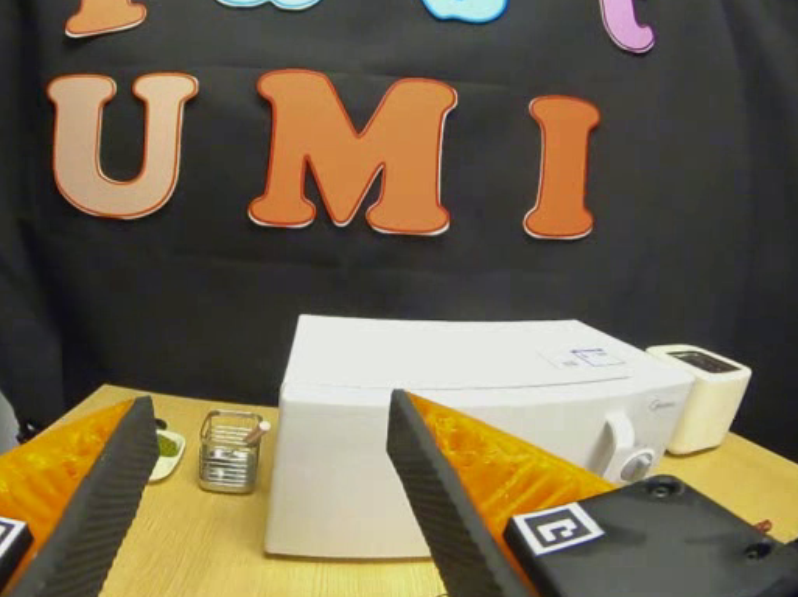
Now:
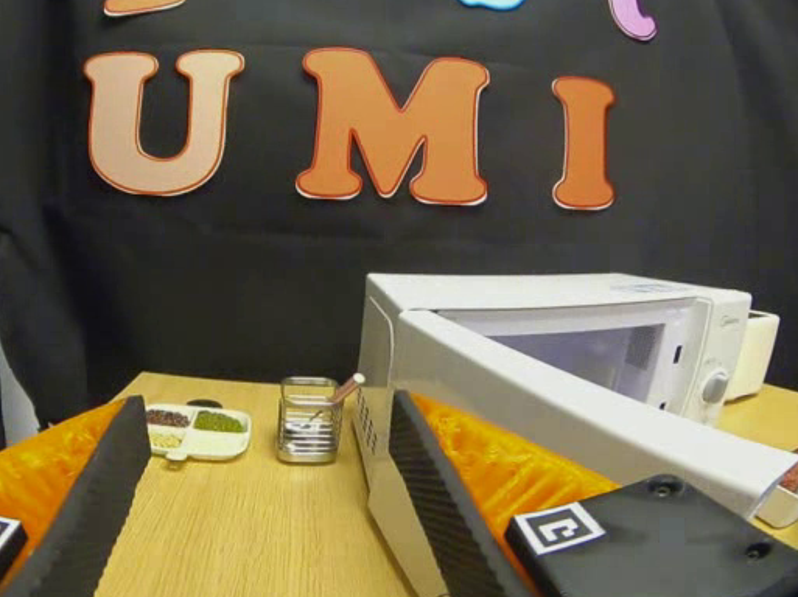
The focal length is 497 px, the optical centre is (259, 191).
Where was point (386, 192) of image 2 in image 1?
[341, 220]
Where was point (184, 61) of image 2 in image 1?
[140, 84]
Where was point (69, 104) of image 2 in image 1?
[37, 125]
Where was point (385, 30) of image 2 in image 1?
[347, 48]
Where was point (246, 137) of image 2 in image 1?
[201, 162]
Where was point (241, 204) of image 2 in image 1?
[197, 229]
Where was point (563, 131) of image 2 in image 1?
[540, 155]
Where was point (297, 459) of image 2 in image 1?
[222, 488]
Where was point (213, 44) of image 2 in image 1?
[169, 66]
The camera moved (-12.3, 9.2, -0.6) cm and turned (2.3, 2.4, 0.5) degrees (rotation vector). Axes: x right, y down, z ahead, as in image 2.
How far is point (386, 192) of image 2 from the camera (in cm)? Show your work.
In image 1: (341, 220)
Lens distortion: small
Corrected for the turn = (341, 220) rotated by (-2.3, -2.4, -0.5) degrees = (320, 239)
Disparity in x = 320 - 386 = -66 px
Pixels from centre = 320 - 259 = 61 px
Depth = (focal length · move right - pixels from centre · move ahead) / disparity = (497 · (-12.3) - 61 · (-0.6)) / (-66) = (-6113.1 - (-36.6)) / (-66) = -6076.5 / (-66) = 92.1 cm
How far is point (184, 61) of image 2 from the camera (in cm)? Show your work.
In image 1: (140, 84)
Lens distortion: too large to triangulate
Estimated depth ≈ 94.5 cm
